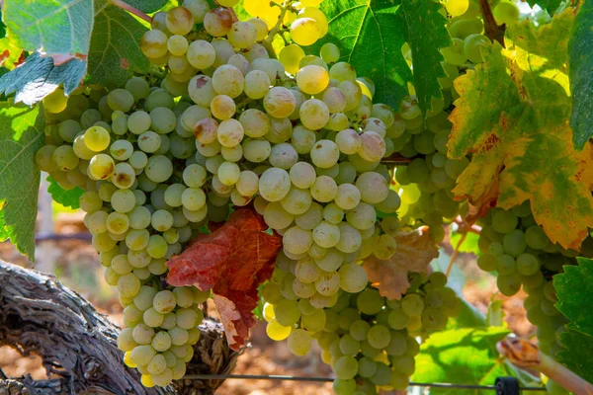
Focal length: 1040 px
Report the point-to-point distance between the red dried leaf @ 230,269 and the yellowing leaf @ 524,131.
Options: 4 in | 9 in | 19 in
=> 9 in
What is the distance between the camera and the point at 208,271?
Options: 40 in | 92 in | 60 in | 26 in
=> 26 in
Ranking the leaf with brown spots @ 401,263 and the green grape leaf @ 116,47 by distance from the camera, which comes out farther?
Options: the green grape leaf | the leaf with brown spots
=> the leaf with brown spots
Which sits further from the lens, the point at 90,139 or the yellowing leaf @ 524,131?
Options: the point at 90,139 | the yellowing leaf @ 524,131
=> the yellowing leaf @ 524,131
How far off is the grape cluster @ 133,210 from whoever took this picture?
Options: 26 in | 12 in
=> 26 in
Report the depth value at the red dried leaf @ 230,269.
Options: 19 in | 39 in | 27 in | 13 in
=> 27 in
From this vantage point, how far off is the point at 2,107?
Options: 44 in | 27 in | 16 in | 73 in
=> 27 in
